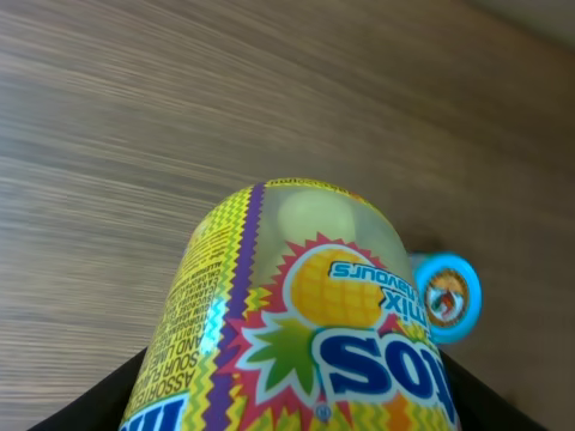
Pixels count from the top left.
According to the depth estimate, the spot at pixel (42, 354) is 25.3 centimetres from the camera.
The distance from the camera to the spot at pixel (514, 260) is 39.3 centimetres.
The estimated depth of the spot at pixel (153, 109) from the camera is 28.0 centimetres.
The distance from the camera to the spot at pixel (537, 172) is 40.7 centimetres.
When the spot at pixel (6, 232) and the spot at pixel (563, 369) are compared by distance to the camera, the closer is the spot at pixel (6, 232).
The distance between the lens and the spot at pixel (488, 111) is 38.7 centimetres.
